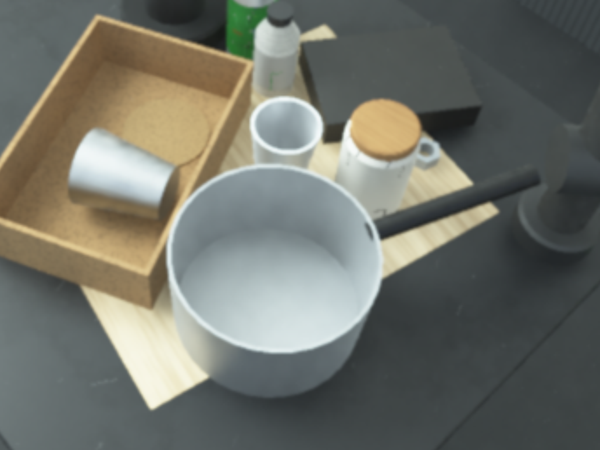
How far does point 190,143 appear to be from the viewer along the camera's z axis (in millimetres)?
983

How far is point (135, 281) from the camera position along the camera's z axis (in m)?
0.830

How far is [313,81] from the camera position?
1.011 metres

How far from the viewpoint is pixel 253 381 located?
2.634ft

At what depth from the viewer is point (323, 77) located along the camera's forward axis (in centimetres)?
101.5

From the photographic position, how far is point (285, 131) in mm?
943

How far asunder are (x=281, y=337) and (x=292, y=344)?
1.3 cm

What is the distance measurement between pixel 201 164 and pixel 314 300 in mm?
185

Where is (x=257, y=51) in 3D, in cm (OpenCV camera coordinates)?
(-5.0, -20.4, 98.8)

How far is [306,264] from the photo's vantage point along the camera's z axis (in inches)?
36.08

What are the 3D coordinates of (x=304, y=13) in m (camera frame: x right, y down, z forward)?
(0.006, -0.282, 1.125)

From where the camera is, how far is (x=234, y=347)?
29.41 inches

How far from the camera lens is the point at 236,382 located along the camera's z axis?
81.8 cm

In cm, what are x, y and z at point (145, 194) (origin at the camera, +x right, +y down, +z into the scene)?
(-15.9, -3.1, 86.6)
